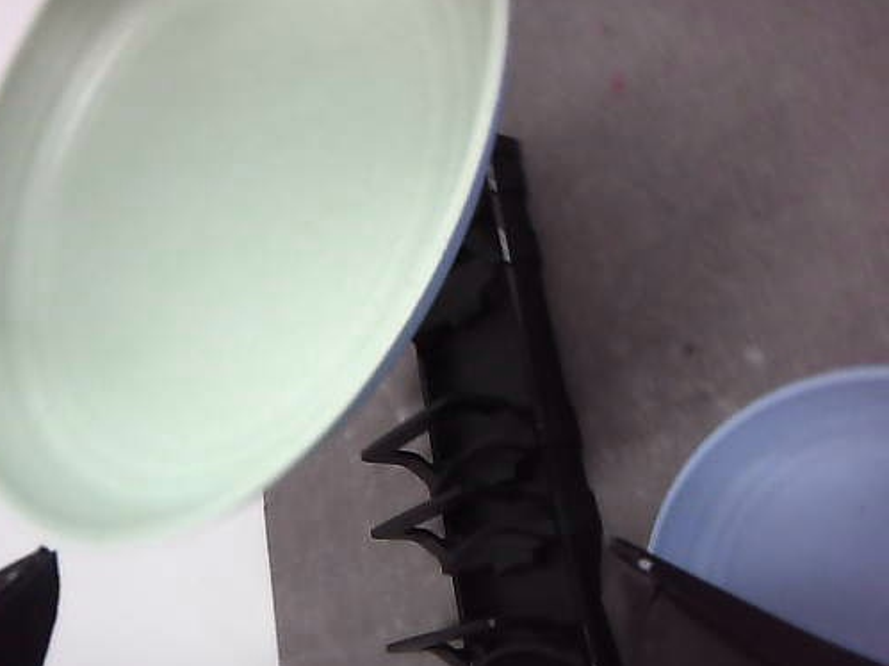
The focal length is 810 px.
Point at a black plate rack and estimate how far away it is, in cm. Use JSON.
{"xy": [506, 520], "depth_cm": 44.8}
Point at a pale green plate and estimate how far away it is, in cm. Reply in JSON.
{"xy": [230, 166], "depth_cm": 27.3}
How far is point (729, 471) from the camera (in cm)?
34.2
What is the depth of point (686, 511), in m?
0.35
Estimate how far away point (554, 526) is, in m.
0.42
